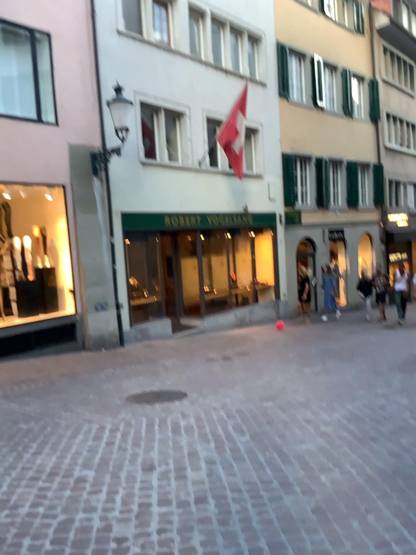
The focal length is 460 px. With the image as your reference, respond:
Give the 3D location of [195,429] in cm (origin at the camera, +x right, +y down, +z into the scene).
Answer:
(-10, 134, 392)

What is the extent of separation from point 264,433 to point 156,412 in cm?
118

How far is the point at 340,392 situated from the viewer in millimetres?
4809

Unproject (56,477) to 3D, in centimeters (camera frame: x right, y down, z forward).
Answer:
(-99, 135, 305)

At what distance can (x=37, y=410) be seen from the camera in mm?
4613

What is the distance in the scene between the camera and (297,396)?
4762 millimetres

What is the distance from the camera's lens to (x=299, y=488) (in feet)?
9.15

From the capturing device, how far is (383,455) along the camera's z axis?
10.5 ft

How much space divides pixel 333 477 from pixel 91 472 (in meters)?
1.58

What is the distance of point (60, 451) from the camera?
351 centimetres

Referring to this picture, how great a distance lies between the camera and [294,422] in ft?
13.1

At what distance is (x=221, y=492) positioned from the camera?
275 cm

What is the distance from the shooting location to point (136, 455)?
3.38m

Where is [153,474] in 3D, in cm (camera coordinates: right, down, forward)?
(-35, 133, 303)
